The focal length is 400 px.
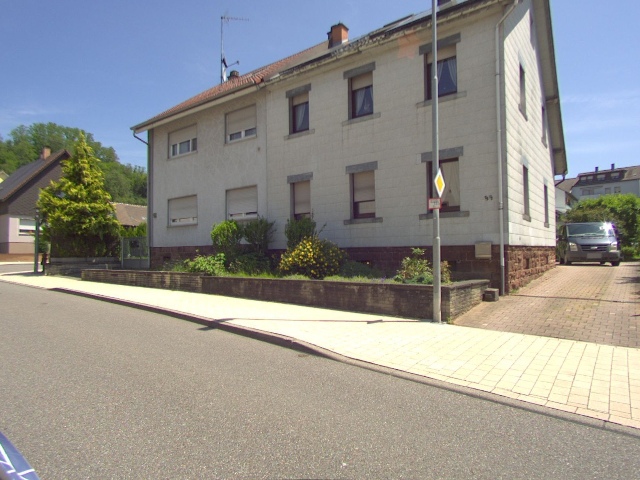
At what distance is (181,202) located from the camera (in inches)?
711

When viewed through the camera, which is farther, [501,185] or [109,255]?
[109,255]

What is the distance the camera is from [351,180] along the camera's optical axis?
41.4 feet

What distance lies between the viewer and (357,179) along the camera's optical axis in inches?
497

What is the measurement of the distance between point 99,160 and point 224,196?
9.27 metres

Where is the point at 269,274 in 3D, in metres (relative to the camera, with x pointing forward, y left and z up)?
(11.43, 1.44, -0.97)

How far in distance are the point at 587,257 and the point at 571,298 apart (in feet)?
32.7

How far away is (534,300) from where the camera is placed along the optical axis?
9.13 meters

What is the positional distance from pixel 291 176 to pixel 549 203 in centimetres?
1020

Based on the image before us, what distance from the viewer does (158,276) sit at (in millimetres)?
13108

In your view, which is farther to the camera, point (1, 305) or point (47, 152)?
point (47, 152)

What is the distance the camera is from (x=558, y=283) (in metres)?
11.9

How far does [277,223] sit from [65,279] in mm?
10179

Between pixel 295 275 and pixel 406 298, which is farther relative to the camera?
pixel 295 275

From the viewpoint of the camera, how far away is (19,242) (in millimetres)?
33992

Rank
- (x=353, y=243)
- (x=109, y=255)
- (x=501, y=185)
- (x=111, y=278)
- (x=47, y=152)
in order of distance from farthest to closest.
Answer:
(x=47, y=152) → (x=109, y=255) → (x=111, y=278) → (x=353, y=243) → (x=501, y=185)

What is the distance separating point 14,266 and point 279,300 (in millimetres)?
27571

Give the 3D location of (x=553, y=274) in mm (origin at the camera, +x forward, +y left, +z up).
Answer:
(14255, -8187, -1173)

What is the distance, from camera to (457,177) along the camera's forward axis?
36.8 feet

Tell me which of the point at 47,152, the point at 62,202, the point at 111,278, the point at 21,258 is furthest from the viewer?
the point at 47,152

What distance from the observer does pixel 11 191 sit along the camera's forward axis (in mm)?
33904

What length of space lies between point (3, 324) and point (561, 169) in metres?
20.1

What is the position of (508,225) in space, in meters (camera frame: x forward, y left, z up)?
(9.84, -4.59, 0.34)
